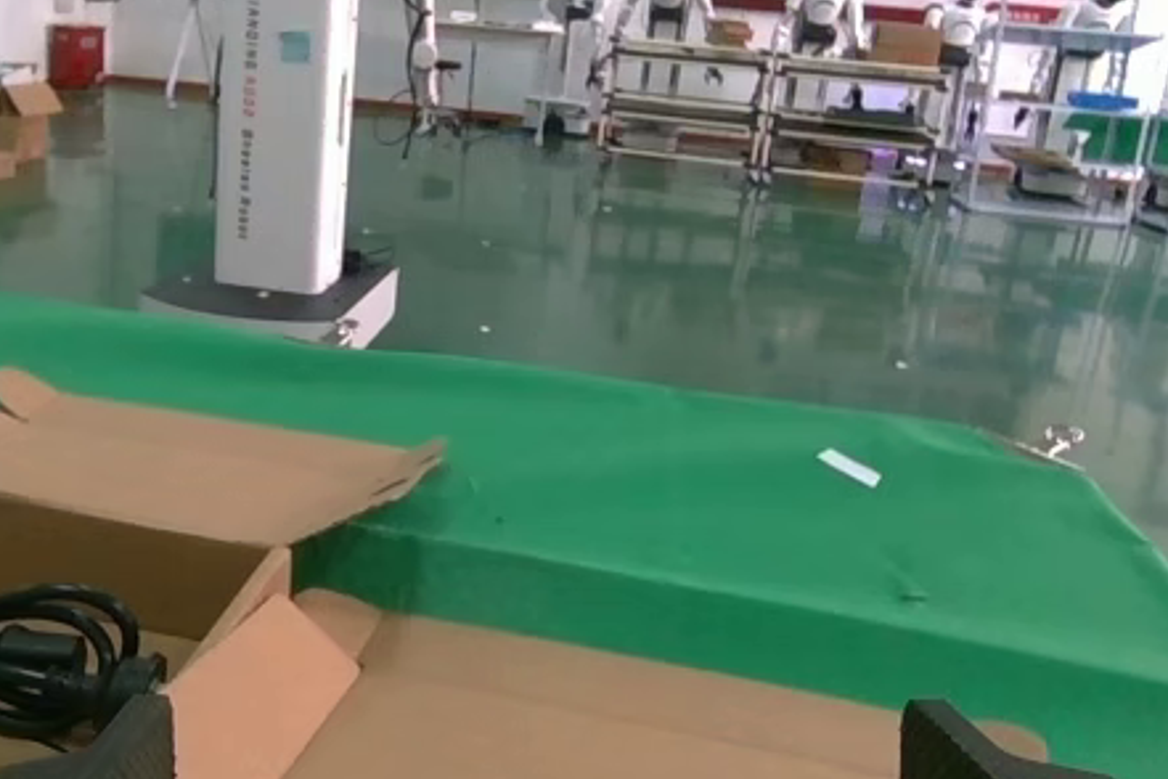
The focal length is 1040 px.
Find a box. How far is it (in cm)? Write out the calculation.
Location: (896, 41)
Edge pixels: (871, 40), (940, 48)
Apparent size = sqrt((940 - 871)^2 + (48 - 40)^2) = 69 px
Physical size: about 36.5 cm
Depth = focal length * physical size / apparent size = 1040 * 36.5 / 69 = 550.1 cm
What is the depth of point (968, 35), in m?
5.63
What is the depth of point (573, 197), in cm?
517.9
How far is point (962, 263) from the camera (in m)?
4.57
